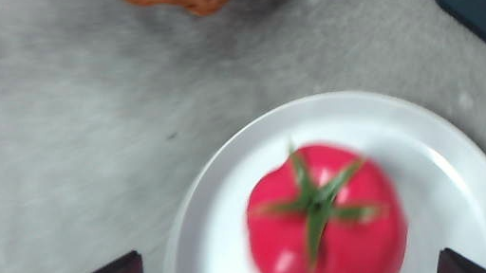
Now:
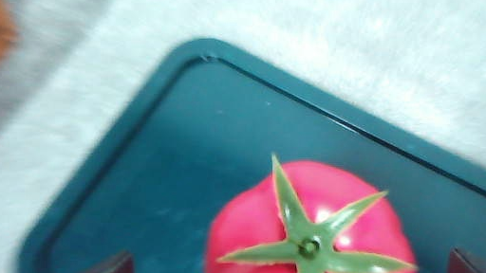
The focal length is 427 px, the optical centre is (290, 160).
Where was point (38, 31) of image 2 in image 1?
out of view
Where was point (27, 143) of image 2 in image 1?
out of view
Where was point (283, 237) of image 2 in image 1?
moved
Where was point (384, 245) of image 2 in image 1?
moved
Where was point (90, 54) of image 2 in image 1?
out of view
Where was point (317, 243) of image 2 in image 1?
moved
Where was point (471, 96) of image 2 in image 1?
out of view
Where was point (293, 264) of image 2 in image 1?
moved
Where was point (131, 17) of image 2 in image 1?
out of view
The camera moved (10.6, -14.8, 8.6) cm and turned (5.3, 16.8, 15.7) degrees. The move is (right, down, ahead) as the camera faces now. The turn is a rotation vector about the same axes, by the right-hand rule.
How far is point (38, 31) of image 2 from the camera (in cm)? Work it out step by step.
Same point in image 1: out of view, so can't triangulate
Depth by eye ≈ 25.4 cm
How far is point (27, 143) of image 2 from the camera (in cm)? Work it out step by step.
Same point in image 1: out of view, so can't triangulate
Depth by eye ≈ 23.1 cm
